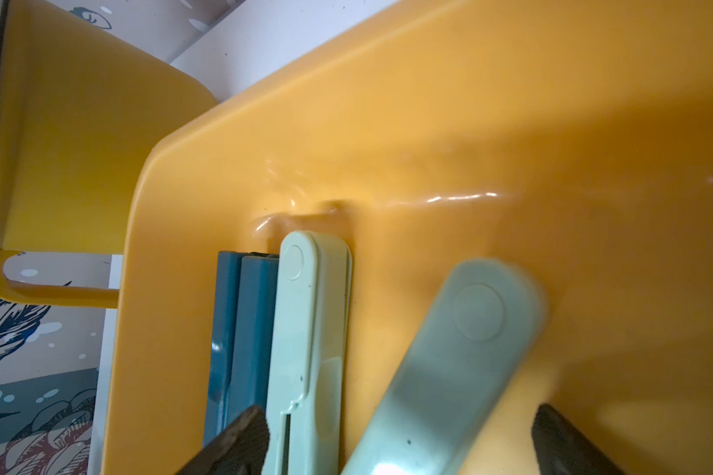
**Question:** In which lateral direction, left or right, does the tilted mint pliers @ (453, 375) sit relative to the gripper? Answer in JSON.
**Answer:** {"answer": "right"}

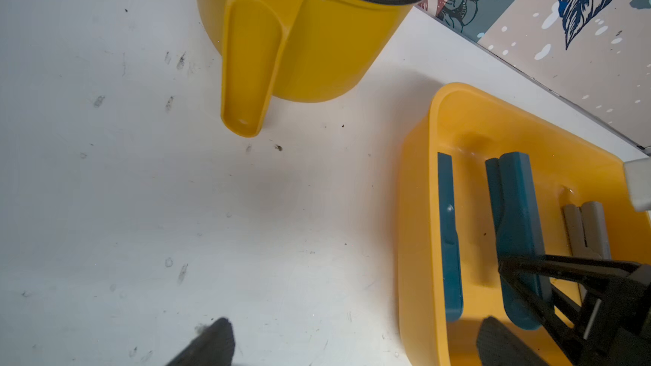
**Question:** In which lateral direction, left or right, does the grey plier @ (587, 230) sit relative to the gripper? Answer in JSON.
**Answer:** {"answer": "right"}

